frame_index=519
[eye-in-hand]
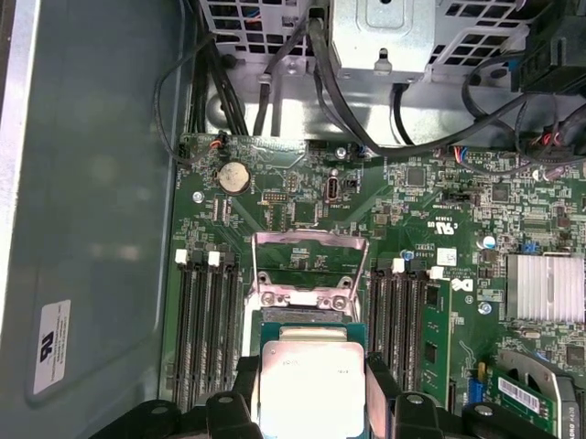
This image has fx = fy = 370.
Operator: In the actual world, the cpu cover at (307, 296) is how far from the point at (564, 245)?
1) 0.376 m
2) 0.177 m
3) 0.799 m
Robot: 2
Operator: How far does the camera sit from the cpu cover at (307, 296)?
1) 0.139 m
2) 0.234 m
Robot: 2
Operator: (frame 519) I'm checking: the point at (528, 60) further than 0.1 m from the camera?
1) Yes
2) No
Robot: 1
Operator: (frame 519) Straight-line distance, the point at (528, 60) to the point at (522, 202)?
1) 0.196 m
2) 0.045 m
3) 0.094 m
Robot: 3
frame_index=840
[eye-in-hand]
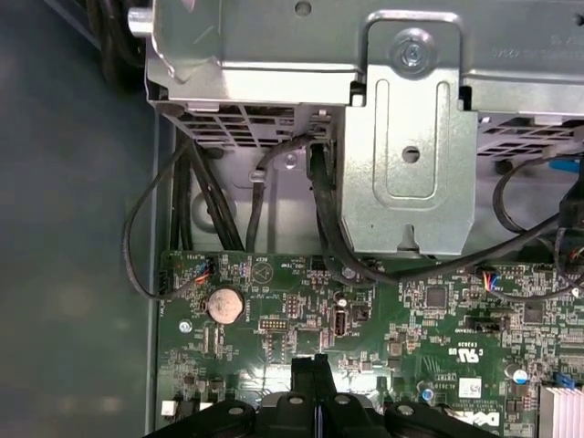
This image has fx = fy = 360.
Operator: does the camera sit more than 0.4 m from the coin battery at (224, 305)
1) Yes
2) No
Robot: 2
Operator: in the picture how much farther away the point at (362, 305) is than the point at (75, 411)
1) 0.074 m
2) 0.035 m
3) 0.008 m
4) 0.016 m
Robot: 1
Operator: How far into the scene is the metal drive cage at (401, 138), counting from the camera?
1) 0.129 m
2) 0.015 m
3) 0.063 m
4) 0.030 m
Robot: 1
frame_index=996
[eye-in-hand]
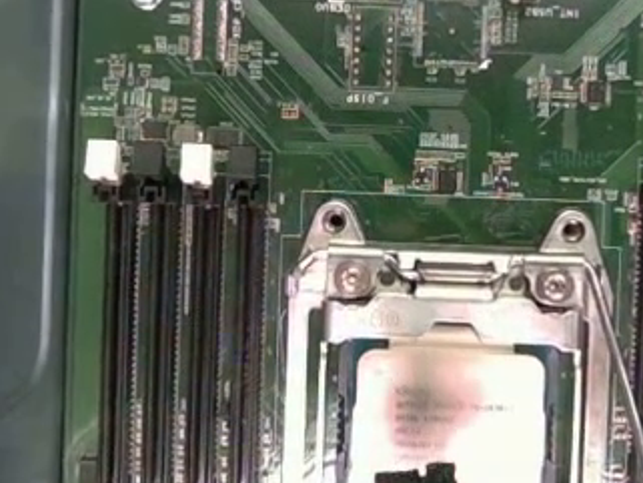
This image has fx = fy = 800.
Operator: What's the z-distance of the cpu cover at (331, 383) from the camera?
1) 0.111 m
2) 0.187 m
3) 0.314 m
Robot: 2
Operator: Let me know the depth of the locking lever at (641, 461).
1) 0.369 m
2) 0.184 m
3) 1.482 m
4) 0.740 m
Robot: 2
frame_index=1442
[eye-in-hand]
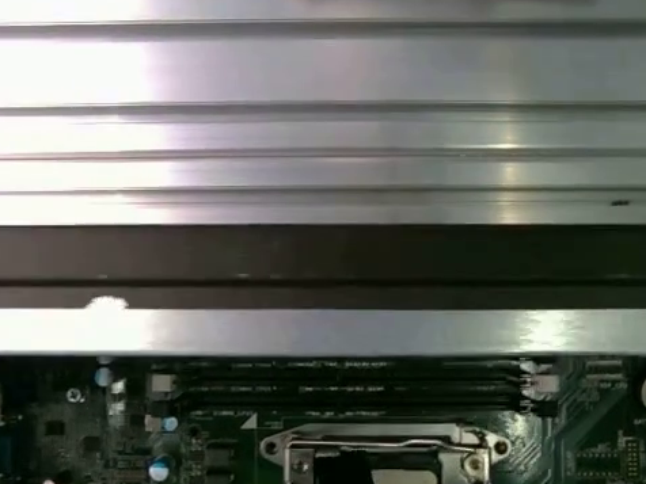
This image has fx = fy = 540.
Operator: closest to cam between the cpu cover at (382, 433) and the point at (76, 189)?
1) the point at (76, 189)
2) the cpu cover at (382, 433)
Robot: 2
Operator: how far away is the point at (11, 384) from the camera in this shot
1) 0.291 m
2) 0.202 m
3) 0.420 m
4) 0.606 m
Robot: 2
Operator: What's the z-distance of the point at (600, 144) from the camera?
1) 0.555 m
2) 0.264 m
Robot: 2
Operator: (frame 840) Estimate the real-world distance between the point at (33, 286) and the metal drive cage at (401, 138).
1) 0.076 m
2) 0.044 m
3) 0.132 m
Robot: 3
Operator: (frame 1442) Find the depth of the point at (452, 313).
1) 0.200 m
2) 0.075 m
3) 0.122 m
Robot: 2
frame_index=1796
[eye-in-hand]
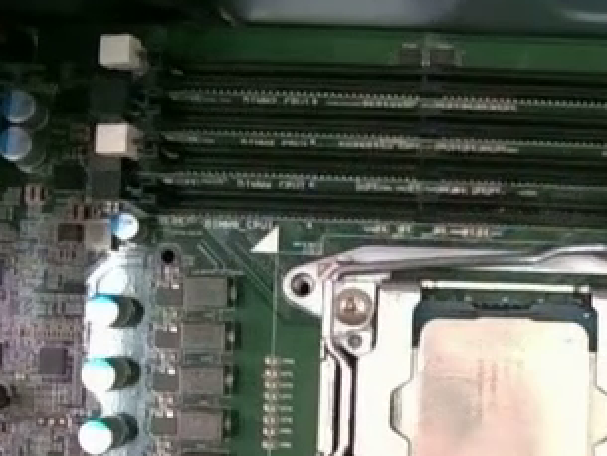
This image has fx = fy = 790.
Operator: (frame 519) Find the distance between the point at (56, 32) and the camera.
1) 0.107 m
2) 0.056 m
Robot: 1
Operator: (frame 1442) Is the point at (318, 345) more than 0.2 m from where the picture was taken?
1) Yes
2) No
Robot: 2
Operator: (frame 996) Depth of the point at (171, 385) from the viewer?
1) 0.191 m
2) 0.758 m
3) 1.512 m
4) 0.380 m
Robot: 1
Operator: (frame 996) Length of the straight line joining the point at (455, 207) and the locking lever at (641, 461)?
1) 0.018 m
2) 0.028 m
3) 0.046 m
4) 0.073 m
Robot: 4
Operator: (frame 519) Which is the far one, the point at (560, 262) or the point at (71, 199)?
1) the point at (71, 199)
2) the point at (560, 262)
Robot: 2
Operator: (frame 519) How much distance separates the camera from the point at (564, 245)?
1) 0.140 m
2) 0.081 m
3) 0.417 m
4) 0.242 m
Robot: 4
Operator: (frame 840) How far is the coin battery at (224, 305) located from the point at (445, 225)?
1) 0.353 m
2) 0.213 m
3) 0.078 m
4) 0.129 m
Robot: 4
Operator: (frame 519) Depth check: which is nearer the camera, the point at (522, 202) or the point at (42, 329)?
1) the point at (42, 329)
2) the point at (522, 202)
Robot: 1
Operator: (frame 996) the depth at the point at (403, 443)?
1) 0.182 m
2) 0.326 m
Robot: 1
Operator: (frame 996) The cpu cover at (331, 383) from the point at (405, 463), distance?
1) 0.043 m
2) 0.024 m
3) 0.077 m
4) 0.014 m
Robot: 2
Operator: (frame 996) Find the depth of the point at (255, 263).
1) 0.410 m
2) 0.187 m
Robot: 2
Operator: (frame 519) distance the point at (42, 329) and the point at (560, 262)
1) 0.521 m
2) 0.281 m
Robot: 2
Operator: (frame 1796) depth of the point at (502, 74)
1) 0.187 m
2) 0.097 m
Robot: 1
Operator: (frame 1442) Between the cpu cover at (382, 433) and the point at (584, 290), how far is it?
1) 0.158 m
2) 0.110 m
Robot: 1
